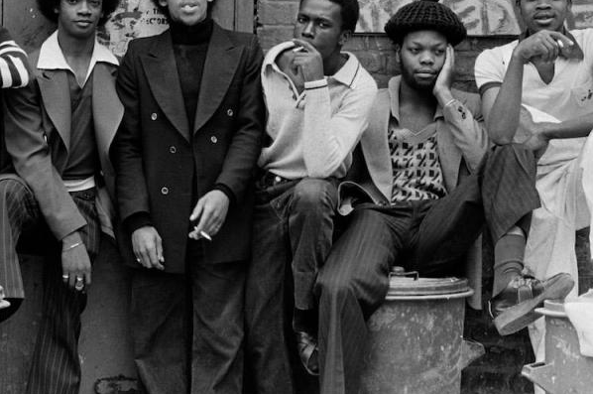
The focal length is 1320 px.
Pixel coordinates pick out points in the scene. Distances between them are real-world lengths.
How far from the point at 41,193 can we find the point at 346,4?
5.13 ft

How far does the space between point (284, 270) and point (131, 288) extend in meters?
0.69

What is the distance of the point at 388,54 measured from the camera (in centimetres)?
614

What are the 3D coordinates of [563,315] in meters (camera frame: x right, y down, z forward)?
(0.96, 0.42, 4.79)

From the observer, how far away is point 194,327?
18.4 feet

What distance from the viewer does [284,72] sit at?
5.65 metres

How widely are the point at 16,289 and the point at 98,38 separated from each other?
1.37 meters

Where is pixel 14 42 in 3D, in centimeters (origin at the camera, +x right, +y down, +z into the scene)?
(-122, -67, 564)

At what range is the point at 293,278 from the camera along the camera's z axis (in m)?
5.59

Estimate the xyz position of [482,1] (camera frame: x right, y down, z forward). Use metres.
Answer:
(0.86, -0.90, 6.16)

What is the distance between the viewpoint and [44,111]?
5.57 m

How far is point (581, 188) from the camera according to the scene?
563 cm

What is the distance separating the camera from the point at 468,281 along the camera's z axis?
224 inches

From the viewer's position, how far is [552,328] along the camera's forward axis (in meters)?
4.87

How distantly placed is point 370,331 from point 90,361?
4.47 feet

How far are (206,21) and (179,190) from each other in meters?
0.76

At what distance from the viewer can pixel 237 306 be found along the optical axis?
18.3ft

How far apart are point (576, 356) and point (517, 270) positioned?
22.1 inches
